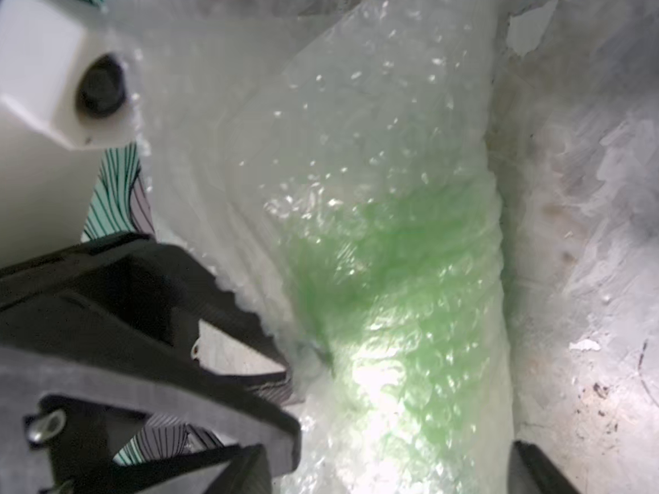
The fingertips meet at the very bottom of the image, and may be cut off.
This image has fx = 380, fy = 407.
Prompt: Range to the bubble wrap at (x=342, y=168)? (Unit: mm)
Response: 123 mm.

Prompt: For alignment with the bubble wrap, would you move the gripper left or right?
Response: Left.

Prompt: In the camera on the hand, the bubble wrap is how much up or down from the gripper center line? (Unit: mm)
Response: 54 mm up.

